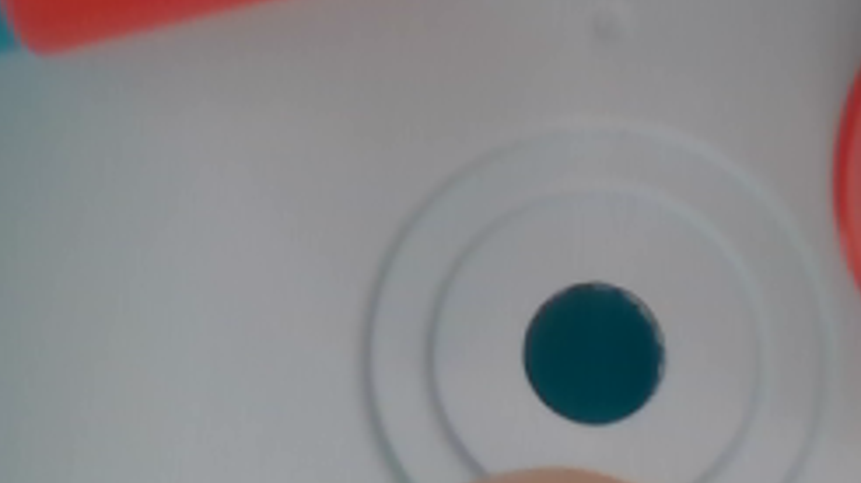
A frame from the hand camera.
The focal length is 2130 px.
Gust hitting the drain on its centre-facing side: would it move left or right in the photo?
right

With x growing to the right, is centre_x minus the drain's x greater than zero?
no

